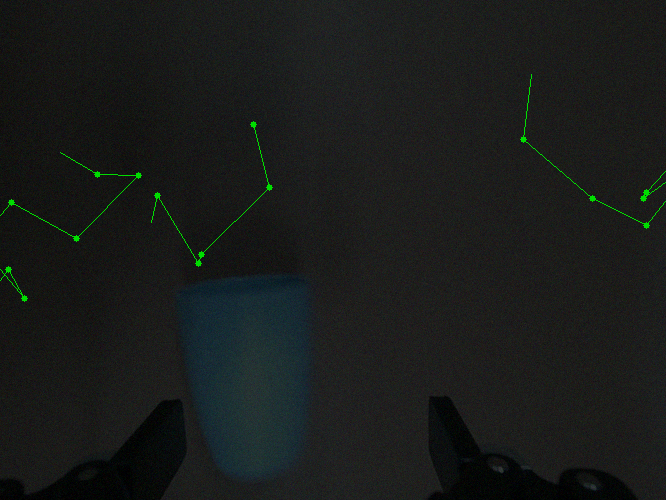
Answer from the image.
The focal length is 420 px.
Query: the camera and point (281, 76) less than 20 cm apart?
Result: no
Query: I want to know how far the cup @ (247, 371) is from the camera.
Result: ~20.2 cm
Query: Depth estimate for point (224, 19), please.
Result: ~27.0 cm
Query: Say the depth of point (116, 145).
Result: ~26.0 cm
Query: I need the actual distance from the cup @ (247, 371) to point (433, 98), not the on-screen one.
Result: ~22.1 cm
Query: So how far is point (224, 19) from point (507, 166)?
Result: ~22.0 cm
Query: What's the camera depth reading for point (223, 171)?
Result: ~27.0 cm
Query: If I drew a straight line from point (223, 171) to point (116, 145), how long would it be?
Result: ~6.7 cm
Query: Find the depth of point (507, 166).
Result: ~30.2 cm
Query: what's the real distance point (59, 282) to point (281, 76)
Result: ~19.3 cm
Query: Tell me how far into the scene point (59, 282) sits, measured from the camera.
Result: ~25.8 cm
